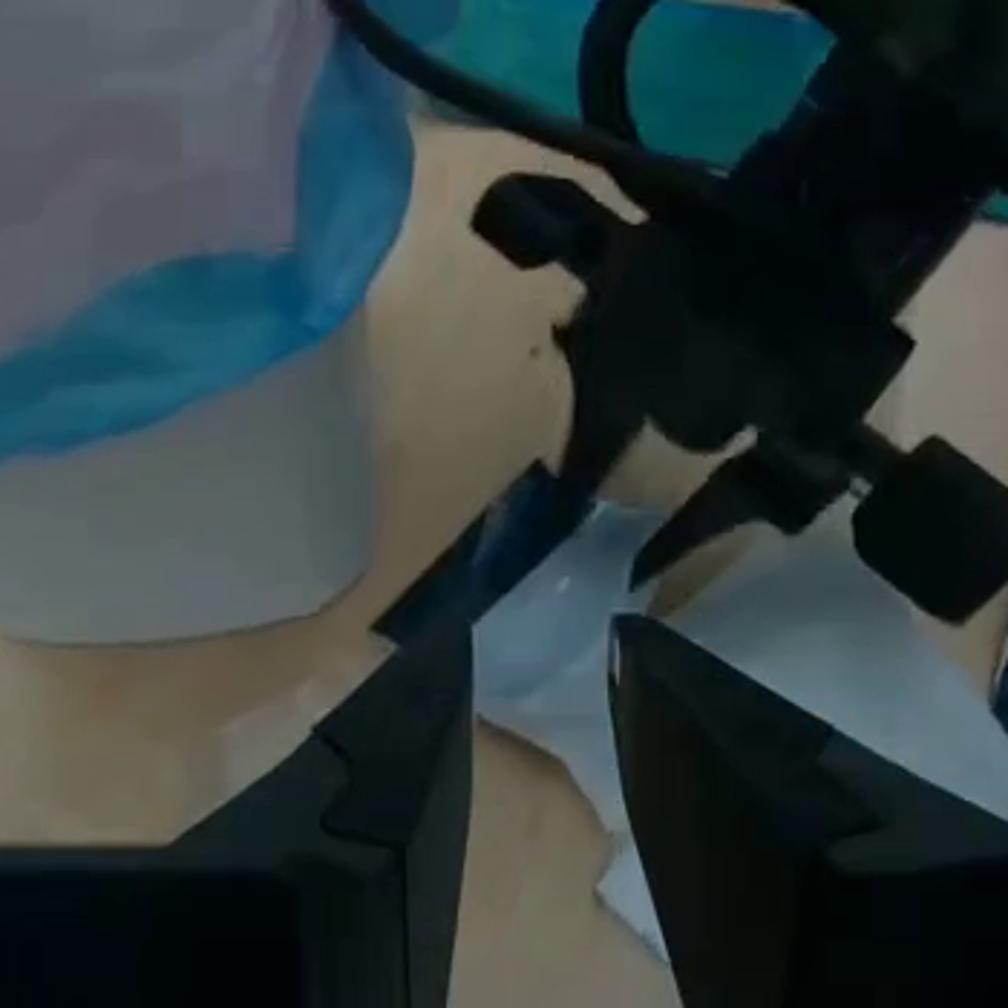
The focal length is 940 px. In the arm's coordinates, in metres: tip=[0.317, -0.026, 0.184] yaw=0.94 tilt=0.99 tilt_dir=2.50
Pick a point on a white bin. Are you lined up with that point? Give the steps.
White bin: at (185, 531)
Where the gripper would land if it went straight down: (501, 964)
Offset right in the image ~ -0.086 m
Offset up in the image ~ 0.096 m
Image right, in the arm's axes = (cos(yaw), sin(yaw)) = (cos(0.94), sin(0.94)) = (0.590, 0.808)
Image up, in the arm's axes = (-sin(yaw), cos(yaw)) = (-0.808, 0.590)
Move = offset right * image right + offset up * image up = -0.086 * (0.590, 0.808) + 0.096 * (-0.808, 0.590) = (-0.128, -0.013) m
Target = tip + move = (0.317, -0.026) + (-0.128, -0.013) = (0.189, -0.039) m
Distance to move = sqrt((-0.128)**2 + (-0.013)**2) = 0.129 m
Lined up (within 0.02 m)? 0.129 >= 0.02, so no
